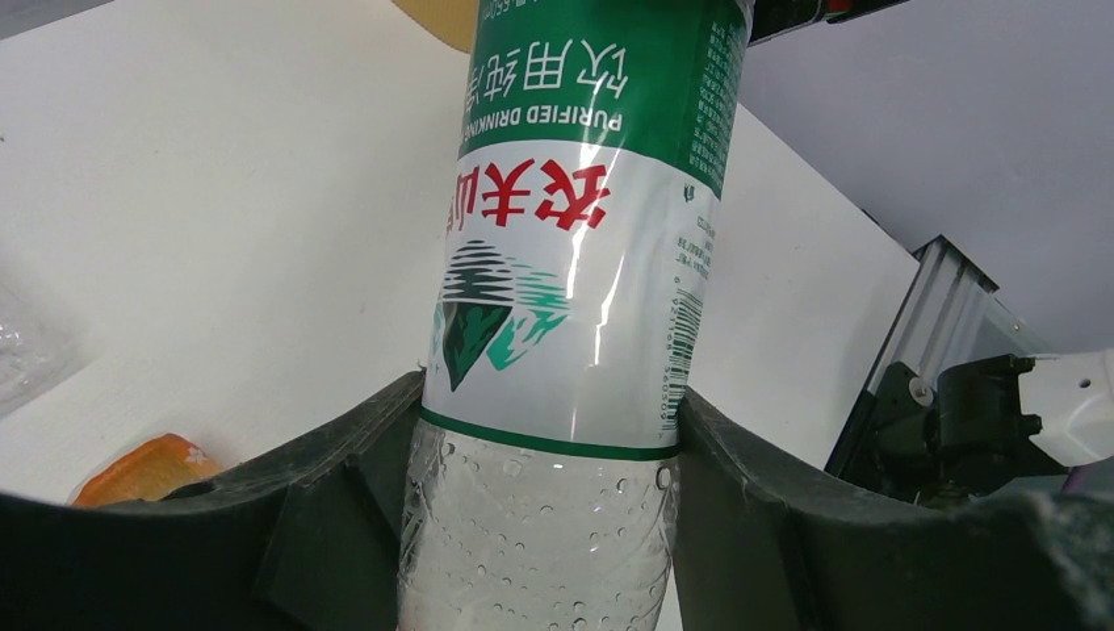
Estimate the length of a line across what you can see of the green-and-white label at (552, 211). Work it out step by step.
True size ≈ 5.4 cm
Edge pixels: (454, 196), (714, 237)
Apparent size = √((714 − 454)² + (237 − 196)²) = 263 px
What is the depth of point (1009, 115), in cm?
56.6
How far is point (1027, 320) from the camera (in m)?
0.684
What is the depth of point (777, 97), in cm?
68.1
